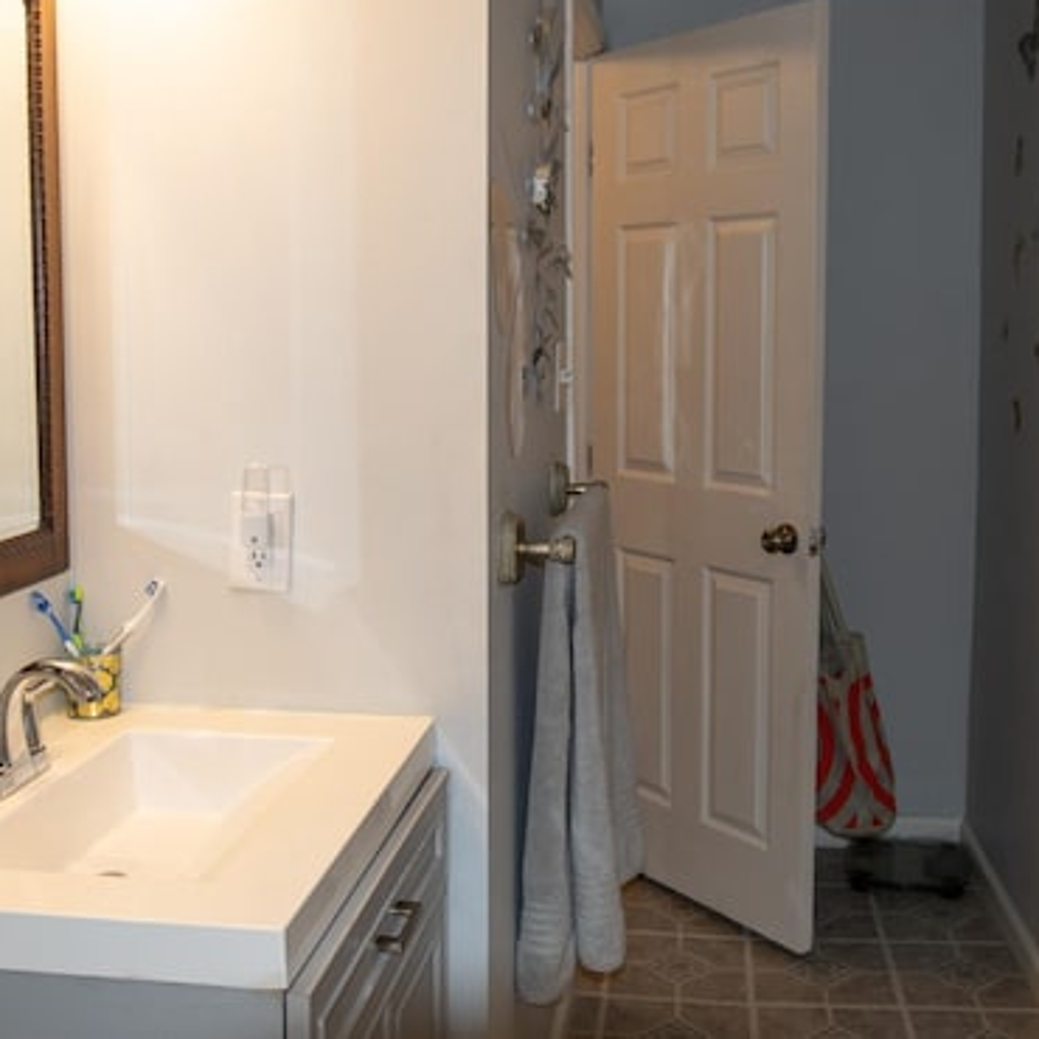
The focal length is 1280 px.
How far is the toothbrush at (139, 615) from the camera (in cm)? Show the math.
Edges: (162, 578), (110, 654)
Physical span across the view ≈ 12.0 cm
Apparent span = √((162 - 110)² + (654 - 578)²) = 92 px
Distance from the camera = focal length × physical span / apparent span = 1280 × 12.0 / 92 = 167.0 cm
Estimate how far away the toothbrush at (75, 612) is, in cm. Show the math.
Edges: (74, 584), (81, 648)
Physical span across the view ≈ 8.3 cm
Apparent span = √((81 - 74)² + (648 - 584)²) = 64 px
Distance from the camera = focal length × physical span / apparent span = 1280 × 8.3 / 64 = 166.0 cm
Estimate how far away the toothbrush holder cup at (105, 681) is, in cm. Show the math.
Edges: (96, 650), (96, 719)
Physical span across the view ≈ 8.6 cm
Apparent span = 719 - 650 = 69 px
Distance from the camera = focal length × physical span / apparent span = 1280 × 8.6 / 69 = 159.5 cm
